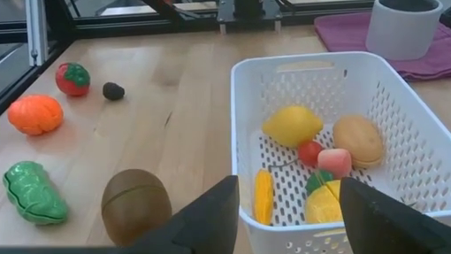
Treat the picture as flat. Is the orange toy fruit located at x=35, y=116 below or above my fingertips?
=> above
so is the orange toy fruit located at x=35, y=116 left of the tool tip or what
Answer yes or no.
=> yes
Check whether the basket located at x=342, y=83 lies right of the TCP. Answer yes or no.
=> yes
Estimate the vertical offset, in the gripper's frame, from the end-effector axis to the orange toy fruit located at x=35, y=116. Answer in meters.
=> down 0.029 m
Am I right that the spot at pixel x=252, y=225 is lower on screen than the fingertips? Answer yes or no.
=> yes
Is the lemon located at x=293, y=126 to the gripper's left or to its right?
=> right
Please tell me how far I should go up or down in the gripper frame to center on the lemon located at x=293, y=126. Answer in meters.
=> down 0.028 m
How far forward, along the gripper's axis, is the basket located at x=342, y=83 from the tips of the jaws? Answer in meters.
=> around 0.217 m
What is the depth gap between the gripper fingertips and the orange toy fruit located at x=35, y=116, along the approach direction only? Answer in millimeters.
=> around 229 mm
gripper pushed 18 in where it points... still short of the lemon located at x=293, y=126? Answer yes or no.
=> no
